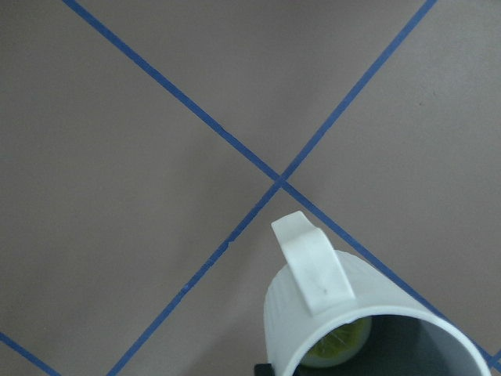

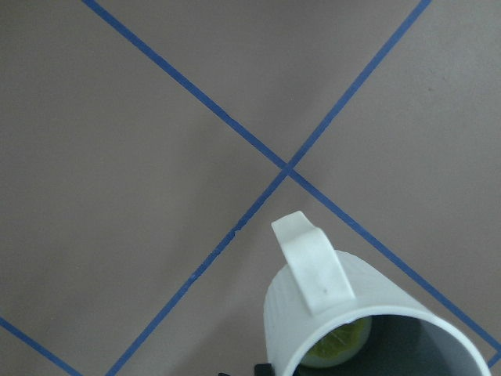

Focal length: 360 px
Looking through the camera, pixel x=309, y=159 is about 0.455 metres away.
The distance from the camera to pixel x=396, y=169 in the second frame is 0.459 metres.
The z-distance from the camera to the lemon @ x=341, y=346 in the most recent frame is 0.224 metres.
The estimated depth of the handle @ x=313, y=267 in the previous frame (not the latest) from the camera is 0.149 metres.
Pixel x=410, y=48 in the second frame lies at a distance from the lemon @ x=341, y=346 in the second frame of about 0.368 metres.
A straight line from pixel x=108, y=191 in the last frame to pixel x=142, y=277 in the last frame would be 0.118 metres long.
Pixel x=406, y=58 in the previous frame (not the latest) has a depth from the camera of 0.447 metres.
